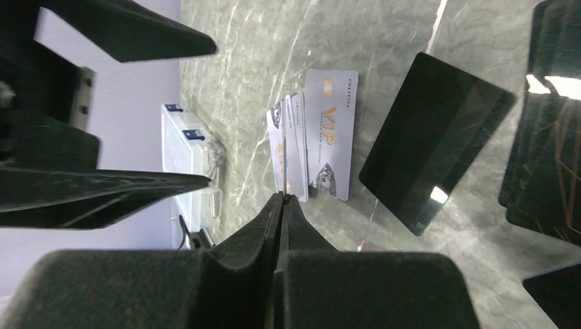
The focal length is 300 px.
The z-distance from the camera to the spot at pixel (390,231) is 7.1 in.
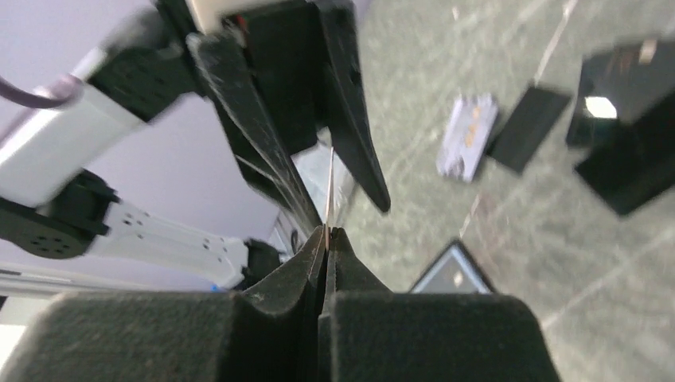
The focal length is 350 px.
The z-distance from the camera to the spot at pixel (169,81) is 10.2 in.
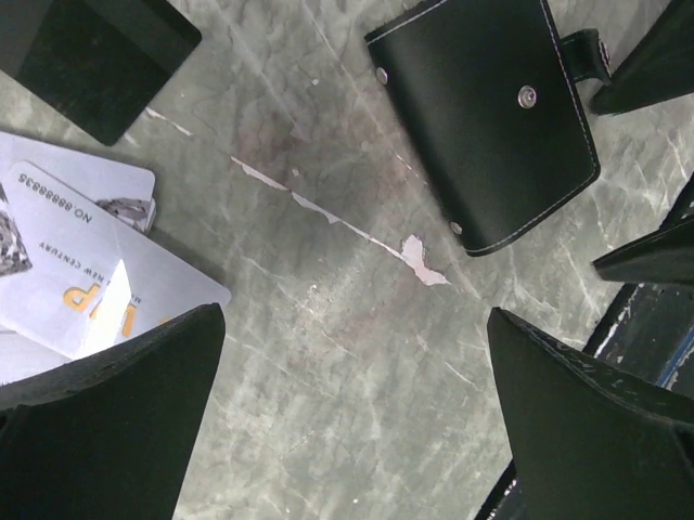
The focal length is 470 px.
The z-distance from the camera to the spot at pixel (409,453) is 9.7 in.
